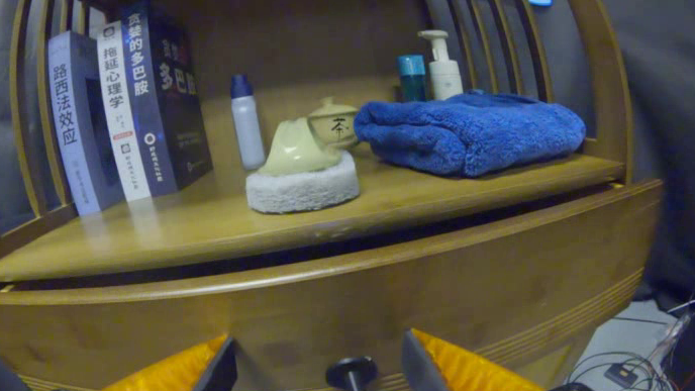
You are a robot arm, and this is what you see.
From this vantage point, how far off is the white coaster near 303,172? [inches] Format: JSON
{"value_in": 7.8}
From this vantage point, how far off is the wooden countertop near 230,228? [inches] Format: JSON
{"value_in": 7.1}
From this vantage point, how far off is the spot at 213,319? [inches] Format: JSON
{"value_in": 5.1}
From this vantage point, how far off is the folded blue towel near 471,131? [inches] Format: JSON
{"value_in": 8.0}
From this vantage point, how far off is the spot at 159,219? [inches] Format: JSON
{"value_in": 8.7}
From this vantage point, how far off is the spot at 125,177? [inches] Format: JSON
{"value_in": 12.2}
